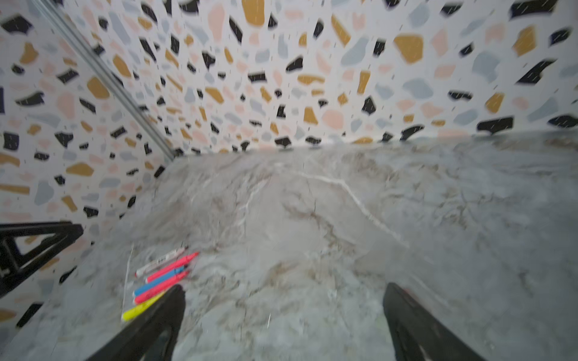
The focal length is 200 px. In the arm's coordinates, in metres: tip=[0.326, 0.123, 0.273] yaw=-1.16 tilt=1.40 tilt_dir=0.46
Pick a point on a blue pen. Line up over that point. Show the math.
Blue pen: pixel (179, 269)
Going straight down, the gripper lands: below the picture
Error right in the picture ≈ -0.304 m
Error up in the picture ≈ 0.194 m
Picture right, in the arm's axes = (cos(yaw), sin(yaw)) = (cos(-1.16), sin(-1.16)) = (0.399, -0.917)
Picture up, in the arm's axes = (-sin(yaw), cos(yaw)) = (0.917, 0.399)
Move = error right * picture right + error up * picture up = -0.304 * (0.399, -0.917) + 0.194 * (0.917, 0.399) = (0.057, 0.356) m
New position = tip + move = (0.326, 0.123) + (0.057, 0.356) = (0.383, 0.479) m
Length of the move = sqrt(0.057^2 + 0.356^2) = 0.361 m
Lined up before the move (within 0.02 m)? 0.361 >= 0.02, so no
